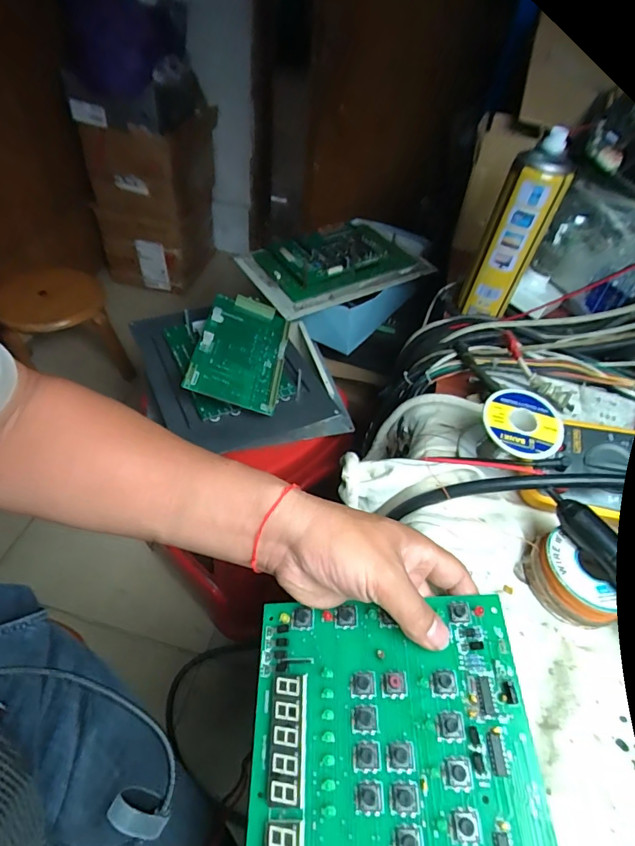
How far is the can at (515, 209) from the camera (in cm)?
54.3
